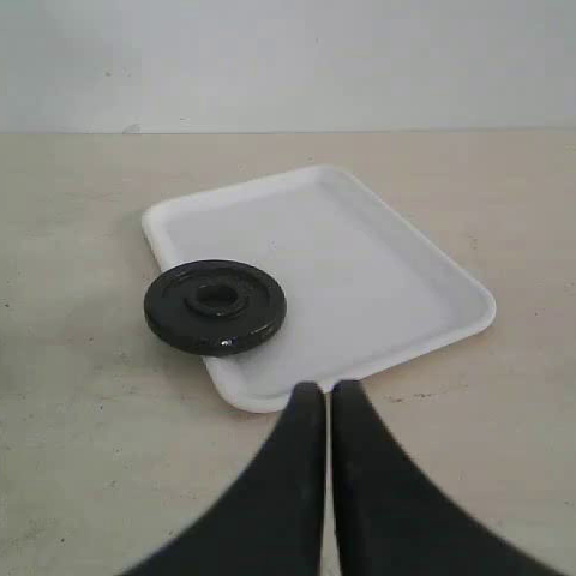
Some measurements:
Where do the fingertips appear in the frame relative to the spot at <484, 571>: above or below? above
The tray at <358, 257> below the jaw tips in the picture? no
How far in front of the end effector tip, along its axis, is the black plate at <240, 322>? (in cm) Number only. 24.0
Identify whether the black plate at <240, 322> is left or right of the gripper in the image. left
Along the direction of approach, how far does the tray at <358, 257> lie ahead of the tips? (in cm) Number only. 34.2
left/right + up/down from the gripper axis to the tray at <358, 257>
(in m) 0.026 to the right and 0.089 down
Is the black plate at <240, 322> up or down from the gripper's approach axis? down
